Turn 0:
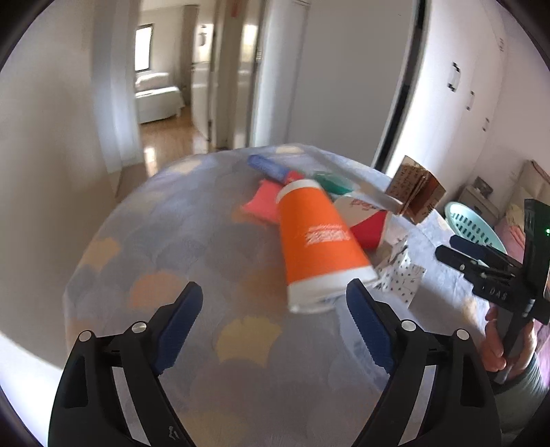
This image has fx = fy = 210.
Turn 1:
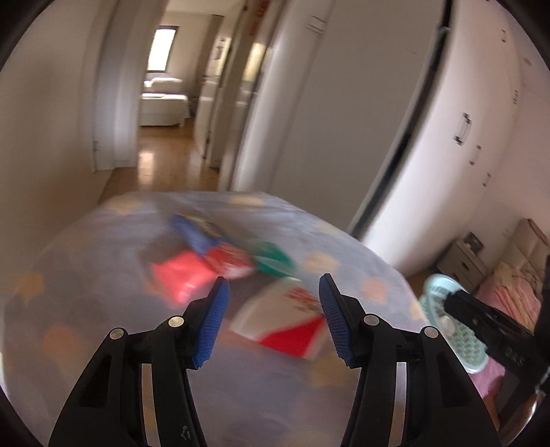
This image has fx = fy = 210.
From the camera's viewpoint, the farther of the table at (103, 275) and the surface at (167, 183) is the surface at (167, 183).
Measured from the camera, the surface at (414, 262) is 50.0 inches away.
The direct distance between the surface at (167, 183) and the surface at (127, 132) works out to 28.0 inches.
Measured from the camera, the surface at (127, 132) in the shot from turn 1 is 60.9 inches away.
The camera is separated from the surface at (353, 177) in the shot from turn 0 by 14.0 inches.
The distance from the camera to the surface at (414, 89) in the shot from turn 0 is 16.0 inches.
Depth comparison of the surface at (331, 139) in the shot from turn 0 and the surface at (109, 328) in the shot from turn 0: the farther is the surface at (331, 139) in the shot from turn 0.
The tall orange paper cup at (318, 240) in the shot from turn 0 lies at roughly 6.5 inches from the camera.
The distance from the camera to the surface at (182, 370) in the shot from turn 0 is 4.9 inches.
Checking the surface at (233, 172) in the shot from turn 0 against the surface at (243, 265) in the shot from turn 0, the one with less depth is the surface at (243, 265) in the shot from turn 0.
